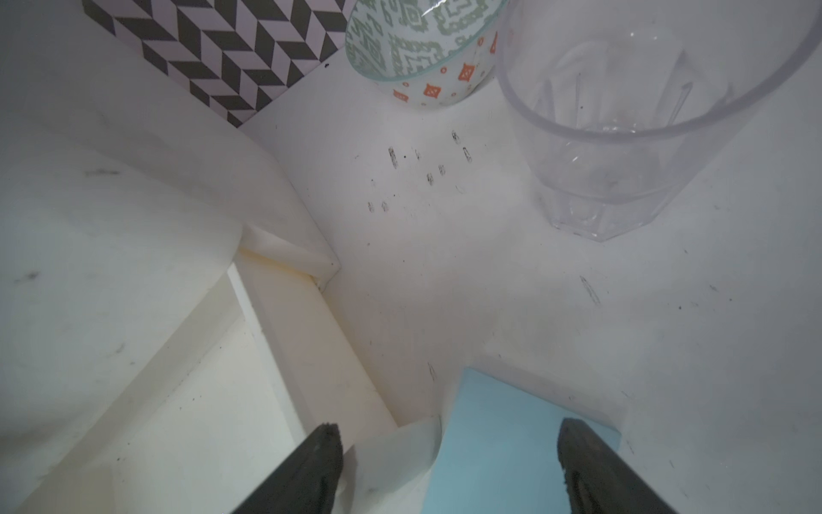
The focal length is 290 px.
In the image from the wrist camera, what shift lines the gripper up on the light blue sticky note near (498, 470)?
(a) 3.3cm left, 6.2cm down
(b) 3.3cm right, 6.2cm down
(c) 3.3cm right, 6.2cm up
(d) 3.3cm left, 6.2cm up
b

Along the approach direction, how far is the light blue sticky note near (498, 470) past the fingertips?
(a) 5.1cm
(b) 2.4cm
b

